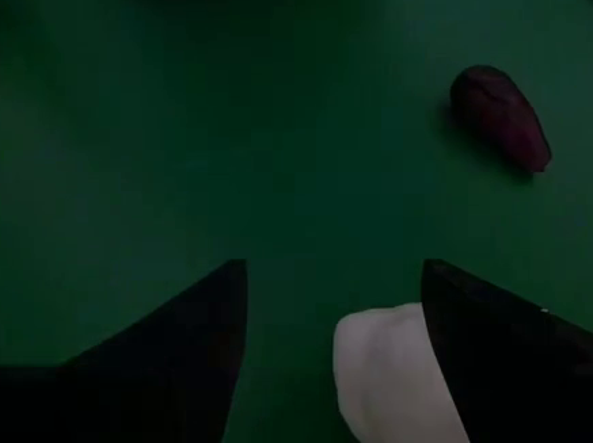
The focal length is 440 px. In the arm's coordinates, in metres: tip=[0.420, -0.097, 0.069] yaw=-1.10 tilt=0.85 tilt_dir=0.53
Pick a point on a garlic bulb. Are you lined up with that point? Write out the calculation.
Garlic bulb: pixel (388, 375)
Spot straight below the gripper: (337, 337)
Offset right in the image ≈ 0.015 m
Offset up in the image ≈ -0.019 m
Image right, in the arm's axes = (cos(yaw), sin(yaw)) = (cos(-1.10), sin(-1.10)) = (0.454, -0.891)
Image up, in the arm's axes = (-sin(yaw), cos(yaw)) = (0.891, 0.454)
Move = offset right · image right + offset up · image up = 0.015 · (0.454, -0.891) + (-0.019) · (0.891, 0.454) = (-0.010, -0.022) m
Goal = tip + move = (0.420, -0.097) + (-0.010, -0.022) = (0.410, -0.119) m
Length of the move = √((-0.010)² + (-0.022)²) = 0.024 m
Lined up (within 0.02 m)? 0.024 ≥ 0.02, so no
